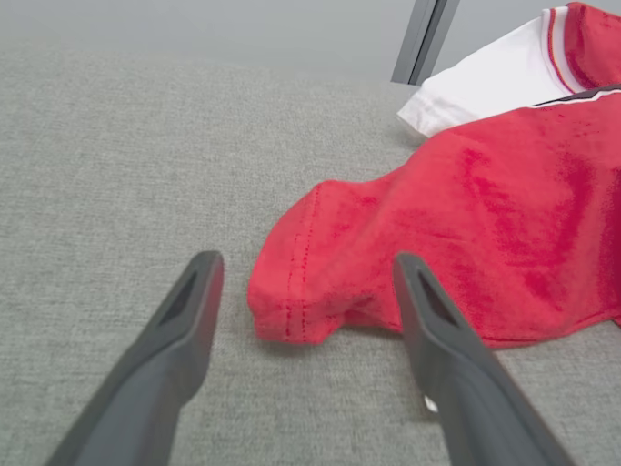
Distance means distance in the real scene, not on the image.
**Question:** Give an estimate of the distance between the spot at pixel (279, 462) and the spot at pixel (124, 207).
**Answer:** 12.5 cm.

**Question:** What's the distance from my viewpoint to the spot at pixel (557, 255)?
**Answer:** 18.9 cm.

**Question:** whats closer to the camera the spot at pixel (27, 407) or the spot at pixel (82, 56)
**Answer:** The spot at pixel (27, 407).

